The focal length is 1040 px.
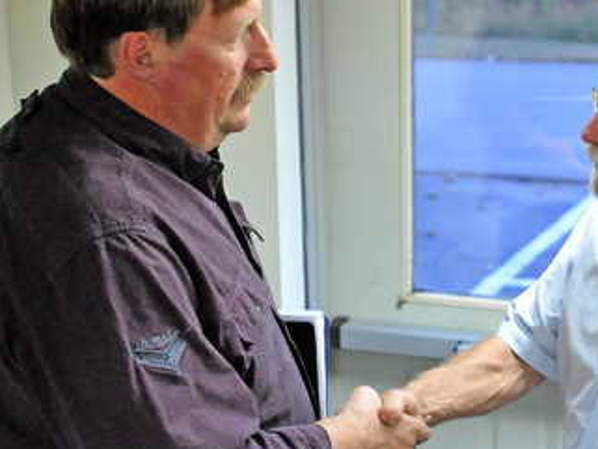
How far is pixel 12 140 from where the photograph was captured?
1.27m

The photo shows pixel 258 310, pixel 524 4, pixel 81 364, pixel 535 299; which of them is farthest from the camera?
pixel 524 4

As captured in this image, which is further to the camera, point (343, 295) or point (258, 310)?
point (343, 295)

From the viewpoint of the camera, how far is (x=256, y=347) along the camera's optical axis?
135 cm

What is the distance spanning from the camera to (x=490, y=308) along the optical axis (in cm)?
246

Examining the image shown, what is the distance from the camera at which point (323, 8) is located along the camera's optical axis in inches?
95.0

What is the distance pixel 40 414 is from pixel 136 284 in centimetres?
21

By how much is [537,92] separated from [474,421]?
2.68 feet

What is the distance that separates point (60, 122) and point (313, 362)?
645 millimetres

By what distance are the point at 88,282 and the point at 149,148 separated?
0.21 meters

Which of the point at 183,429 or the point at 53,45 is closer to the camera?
the point at 183,429

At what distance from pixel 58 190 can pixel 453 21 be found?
4.50 ft

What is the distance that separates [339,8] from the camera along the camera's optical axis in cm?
240

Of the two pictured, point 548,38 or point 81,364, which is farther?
point 548,38

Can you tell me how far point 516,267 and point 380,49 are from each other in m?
0.61

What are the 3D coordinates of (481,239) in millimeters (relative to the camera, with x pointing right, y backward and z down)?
(438, -2466, 37)

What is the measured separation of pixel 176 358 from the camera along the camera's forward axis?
3.90 feet

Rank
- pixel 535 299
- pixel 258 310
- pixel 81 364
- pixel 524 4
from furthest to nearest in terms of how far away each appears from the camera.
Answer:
pixel 524 4
pixel 535 299
pixel 258 310
pixel 81 364

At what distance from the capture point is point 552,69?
2.29 metres

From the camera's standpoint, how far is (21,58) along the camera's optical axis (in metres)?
2.68

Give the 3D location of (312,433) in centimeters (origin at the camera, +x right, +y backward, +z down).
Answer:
(2, -137, 27)

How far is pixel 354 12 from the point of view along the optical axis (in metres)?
2.39

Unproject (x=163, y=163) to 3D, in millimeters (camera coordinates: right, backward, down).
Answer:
(-166, -1303, -76)
